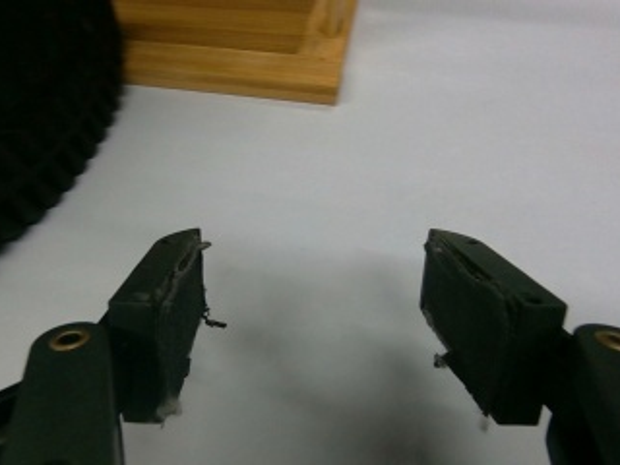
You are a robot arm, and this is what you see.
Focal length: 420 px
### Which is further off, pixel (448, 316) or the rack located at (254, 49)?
rack located at (254, 49)

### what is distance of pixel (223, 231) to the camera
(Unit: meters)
0.142

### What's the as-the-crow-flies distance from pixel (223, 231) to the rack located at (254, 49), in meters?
0.099

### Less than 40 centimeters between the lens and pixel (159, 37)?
Yep

